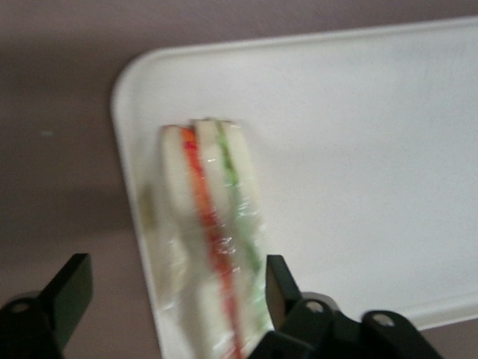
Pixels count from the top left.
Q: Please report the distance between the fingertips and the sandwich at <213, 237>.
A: 2.8 cm
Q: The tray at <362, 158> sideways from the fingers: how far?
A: Right: 12.6 cm
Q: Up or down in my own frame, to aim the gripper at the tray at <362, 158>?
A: Up
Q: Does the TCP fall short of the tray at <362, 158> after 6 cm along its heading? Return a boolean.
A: True
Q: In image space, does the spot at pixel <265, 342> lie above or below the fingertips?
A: Below
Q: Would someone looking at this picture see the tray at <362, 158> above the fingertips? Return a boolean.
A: True
